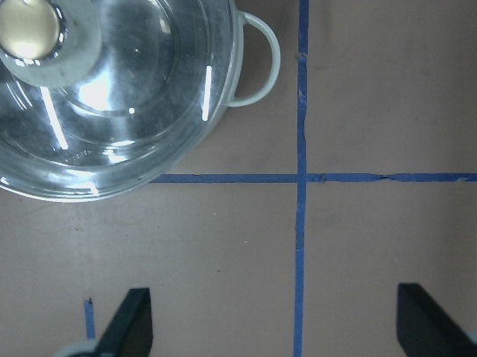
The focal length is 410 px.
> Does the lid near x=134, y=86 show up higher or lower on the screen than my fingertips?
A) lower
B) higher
B
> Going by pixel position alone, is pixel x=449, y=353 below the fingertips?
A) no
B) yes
B
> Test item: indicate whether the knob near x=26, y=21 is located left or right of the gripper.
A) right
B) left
B
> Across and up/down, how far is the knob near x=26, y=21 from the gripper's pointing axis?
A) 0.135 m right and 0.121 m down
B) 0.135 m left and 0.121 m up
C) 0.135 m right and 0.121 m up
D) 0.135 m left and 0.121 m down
B
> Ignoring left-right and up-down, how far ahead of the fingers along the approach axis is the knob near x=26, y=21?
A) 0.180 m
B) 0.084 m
B
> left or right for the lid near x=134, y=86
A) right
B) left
B
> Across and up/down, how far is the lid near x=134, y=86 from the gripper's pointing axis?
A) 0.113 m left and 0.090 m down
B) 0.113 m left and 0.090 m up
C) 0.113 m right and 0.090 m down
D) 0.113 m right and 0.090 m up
B
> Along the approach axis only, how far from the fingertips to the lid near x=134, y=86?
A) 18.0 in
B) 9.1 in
B
